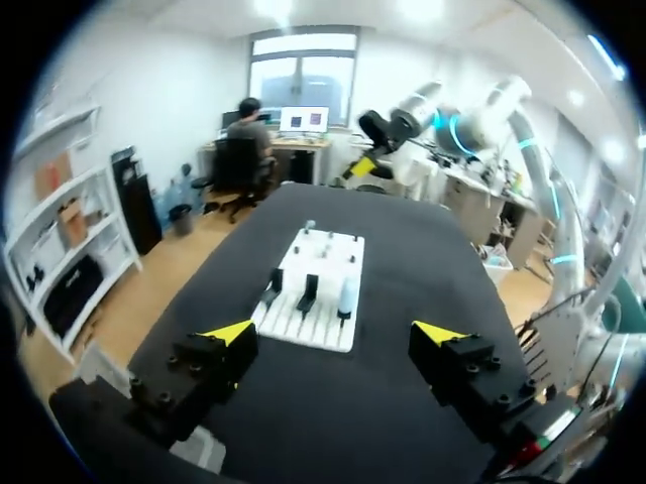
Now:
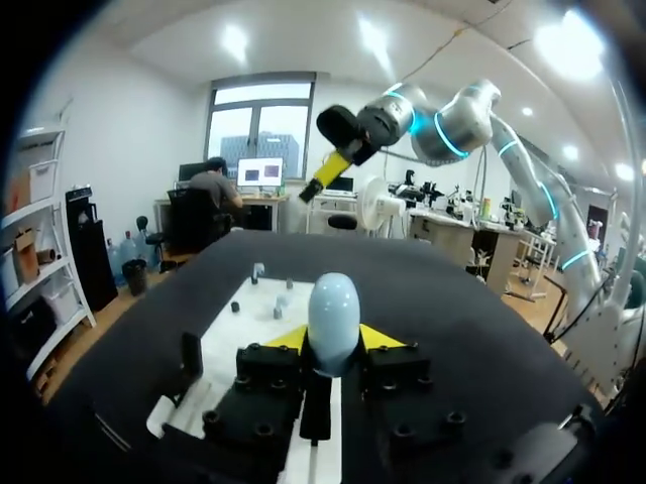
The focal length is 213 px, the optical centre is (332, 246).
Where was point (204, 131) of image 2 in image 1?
[245, 79]
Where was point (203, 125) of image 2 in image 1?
[243, 73]
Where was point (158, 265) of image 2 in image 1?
[202, 207]
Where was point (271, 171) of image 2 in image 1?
[314, 119]
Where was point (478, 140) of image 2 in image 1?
[484, 147]
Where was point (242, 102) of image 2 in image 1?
[283, 52]
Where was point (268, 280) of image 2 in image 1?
[317, 231]
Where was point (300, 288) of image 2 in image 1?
[340, 238]
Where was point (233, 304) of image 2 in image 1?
[295, 247]
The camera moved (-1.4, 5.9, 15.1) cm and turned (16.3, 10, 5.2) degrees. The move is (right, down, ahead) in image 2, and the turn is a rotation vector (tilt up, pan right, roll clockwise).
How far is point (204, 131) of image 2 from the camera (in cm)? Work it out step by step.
Same point in image 1: (245, 79)
Lens distortion: too large to triangulate
Depth by eye: about 246.3 cm
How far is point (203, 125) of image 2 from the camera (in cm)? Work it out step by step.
Same point in image 1: (243, 73)
Lens distortion: too large to triangulate
Depth by eye: about 239.0 cm
